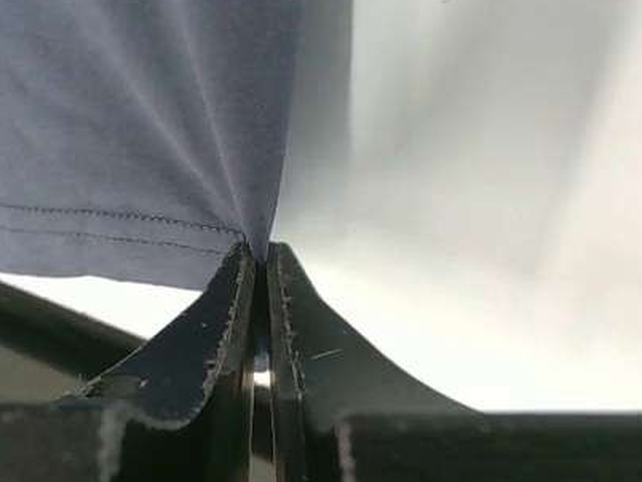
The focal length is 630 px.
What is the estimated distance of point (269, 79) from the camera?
143mm

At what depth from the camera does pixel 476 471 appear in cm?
3.2

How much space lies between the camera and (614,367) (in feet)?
0.535

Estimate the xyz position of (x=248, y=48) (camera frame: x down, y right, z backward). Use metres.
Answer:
(-0.044, -0.017, -0.140)

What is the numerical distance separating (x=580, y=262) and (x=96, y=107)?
0.136 m

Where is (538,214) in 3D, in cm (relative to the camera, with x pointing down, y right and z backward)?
(-0.7, 5.2, -15.6)

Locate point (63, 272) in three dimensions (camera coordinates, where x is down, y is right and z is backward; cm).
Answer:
(1.0, -9.0, -20.7)

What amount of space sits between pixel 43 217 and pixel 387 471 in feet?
0.630

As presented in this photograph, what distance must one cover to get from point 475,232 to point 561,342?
0.120 feet

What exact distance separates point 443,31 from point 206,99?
58mm

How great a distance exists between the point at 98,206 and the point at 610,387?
6.05 inches

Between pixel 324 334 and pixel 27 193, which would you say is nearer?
pixel 324 334

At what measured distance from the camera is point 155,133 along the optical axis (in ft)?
0.556

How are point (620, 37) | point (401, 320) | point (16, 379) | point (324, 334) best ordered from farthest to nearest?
point (16, 379) > point (401, 320) > point (620, 37) > point (324, 334)

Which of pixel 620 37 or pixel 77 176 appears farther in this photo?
pixel 77 176

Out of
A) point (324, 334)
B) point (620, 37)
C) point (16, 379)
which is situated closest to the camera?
point (324, 334)

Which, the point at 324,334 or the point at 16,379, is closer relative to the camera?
the point at 324,334

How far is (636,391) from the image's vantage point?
0.535ft

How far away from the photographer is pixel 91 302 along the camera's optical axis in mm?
224

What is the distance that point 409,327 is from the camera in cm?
18.1

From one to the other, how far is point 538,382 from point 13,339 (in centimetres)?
20.3

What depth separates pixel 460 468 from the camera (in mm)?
33

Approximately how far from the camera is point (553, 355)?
0.550 feet
